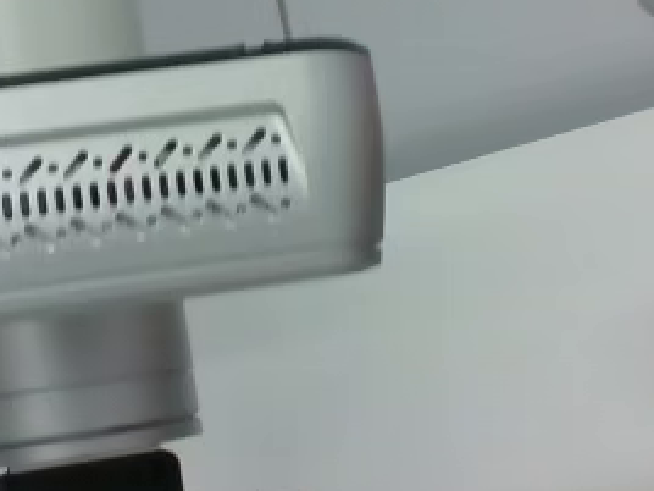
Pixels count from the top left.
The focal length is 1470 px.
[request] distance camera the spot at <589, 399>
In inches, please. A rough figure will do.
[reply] 23 inches
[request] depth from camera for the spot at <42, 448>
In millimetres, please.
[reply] 331 millimetres
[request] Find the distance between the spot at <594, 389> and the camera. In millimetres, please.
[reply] 577 millimetres
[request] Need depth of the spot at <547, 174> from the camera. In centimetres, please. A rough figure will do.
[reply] 75 centimetres
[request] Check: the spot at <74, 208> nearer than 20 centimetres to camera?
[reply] no
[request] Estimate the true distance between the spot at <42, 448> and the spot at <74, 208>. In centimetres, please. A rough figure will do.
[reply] 6 centimetres
